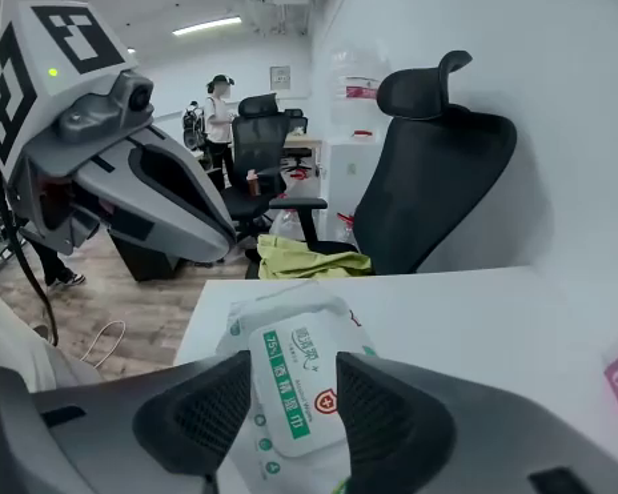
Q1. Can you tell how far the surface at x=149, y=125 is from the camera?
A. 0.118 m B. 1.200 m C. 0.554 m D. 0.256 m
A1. A

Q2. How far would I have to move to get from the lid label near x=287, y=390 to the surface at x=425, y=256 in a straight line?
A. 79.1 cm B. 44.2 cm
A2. B

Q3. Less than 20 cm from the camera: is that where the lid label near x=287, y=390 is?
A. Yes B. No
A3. A

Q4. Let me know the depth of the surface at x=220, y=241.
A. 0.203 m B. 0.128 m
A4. B

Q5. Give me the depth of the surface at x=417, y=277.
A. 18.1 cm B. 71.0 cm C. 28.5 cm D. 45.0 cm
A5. C

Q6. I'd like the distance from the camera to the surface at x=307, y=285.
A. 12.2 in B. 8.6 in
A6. B

